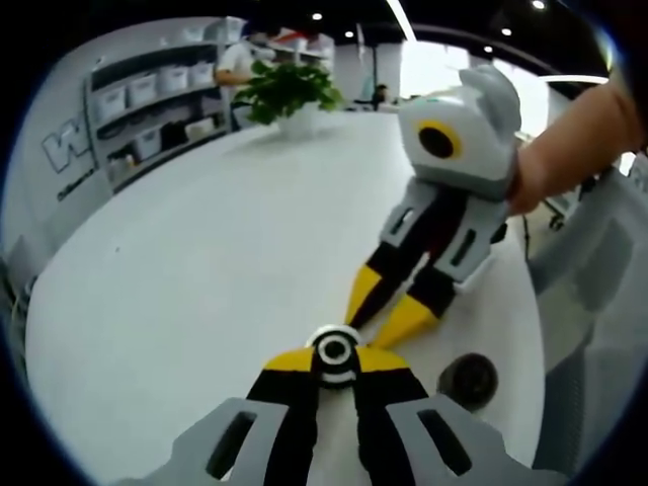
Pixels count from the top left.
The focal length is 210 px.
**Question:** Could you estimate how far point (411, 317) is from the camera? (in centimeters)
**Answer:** approximately 11.4 centimeters

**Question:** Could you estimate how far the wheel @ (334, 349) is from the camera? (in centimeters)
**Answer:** approximately 12.8 centimeters

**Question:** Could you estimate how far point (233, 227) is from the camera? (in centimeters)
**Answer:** approximately 26.5 centimeters

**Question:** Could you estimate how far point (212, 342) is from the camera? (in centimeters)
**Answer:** approximately 14.3 centimeters

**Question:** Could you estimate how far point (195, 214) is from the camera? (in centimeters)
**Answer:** approximately 30.3 centimeters

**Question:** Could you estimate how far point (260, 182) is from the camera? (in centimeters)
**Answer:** approximately 37.3 centimeters

